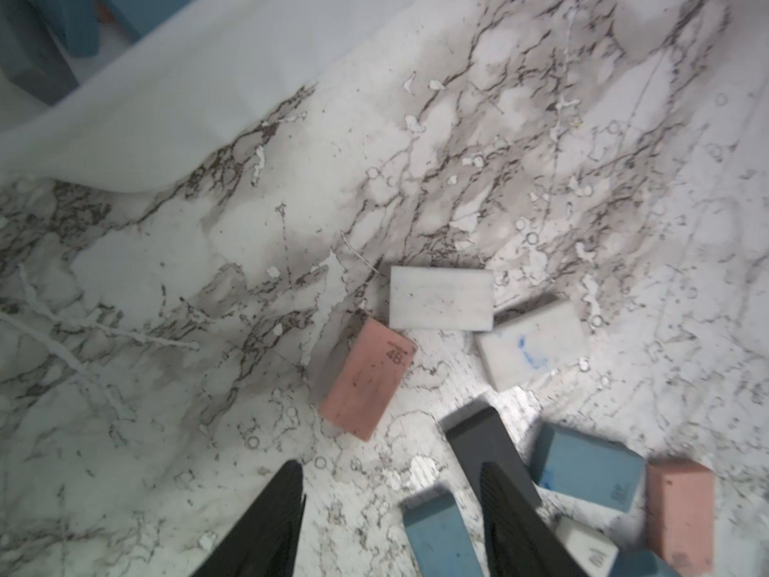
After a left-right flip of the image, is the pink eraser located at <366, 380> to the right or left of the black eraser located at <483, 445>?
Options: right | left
right
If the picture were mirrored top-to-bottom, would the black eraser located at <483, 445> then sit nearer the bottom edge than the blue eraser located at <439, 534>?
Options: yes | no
yes
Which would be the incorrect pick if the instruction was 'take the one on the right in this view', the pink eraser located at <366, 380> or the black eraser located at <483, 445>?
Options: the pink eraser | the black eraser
the pink eraser
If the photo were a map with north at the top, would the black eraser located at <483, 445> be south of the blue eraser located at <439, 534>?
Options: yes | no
no
